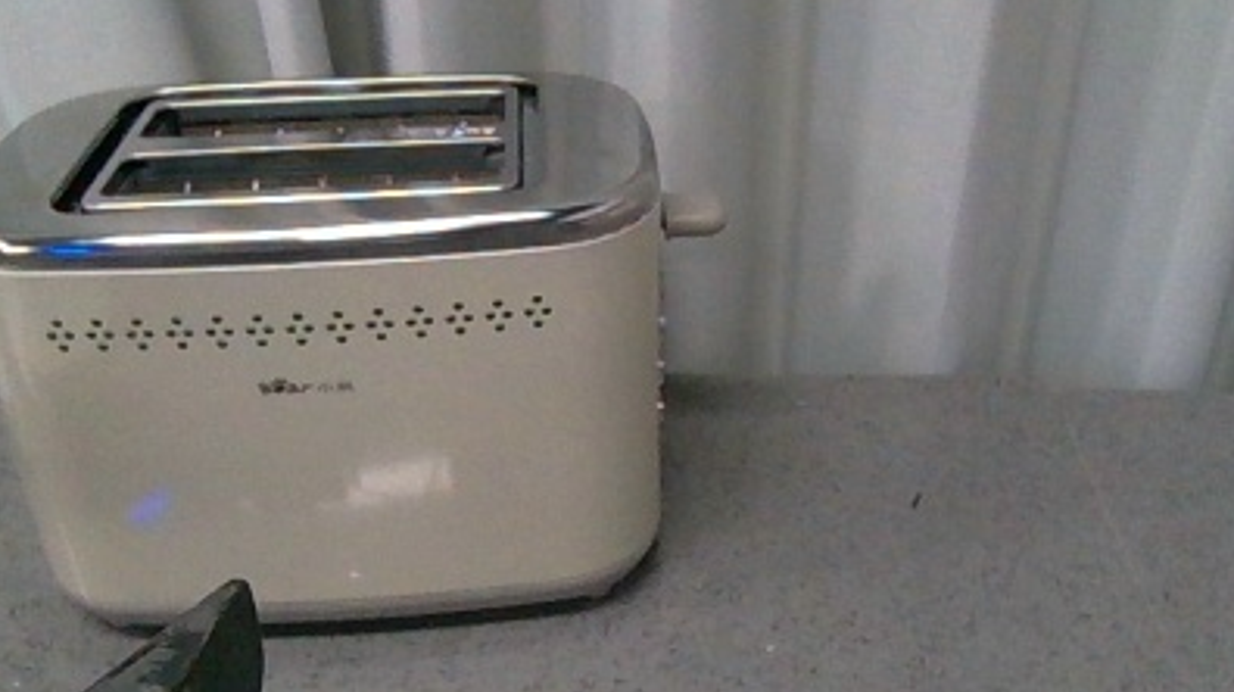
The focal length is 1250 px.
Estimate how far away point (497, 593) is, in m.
0.492
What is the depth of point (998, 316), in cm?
67.9
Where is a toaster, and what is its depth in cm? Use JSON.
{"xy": [319, 338], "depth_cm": 42.4}
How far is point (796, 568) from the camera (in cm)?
53.5
